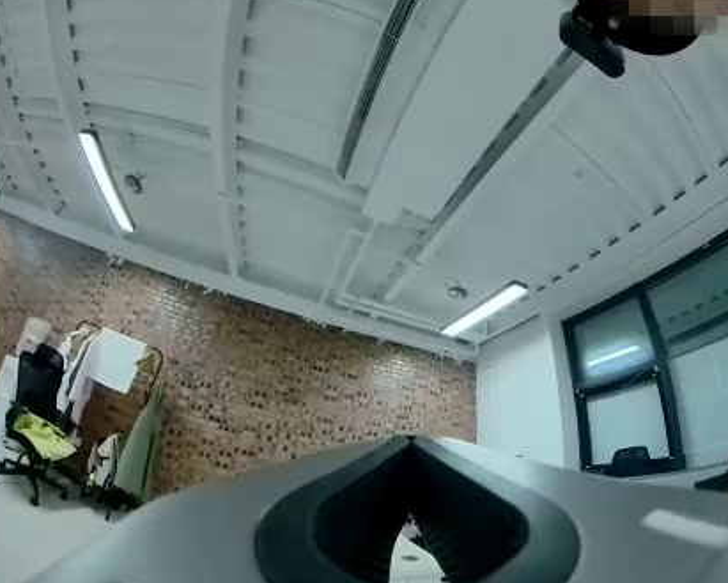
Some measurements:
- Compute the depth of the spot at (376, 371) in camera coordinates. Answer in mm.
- About 3065 mm.
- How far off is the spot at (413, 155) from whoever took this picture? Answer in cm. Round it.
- It's roughly 142 cm from the lens.
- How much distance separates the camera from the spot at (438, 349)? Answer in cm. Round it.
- Estimated at 339 cm.
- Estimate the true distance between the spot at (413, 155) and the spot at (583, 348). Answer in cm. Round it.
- Straight line: 263 cm.
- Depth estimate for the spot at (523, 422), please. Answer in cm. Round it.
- 236 cm from the camera.
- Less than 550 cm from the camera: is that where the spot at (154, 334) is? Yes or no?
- yes
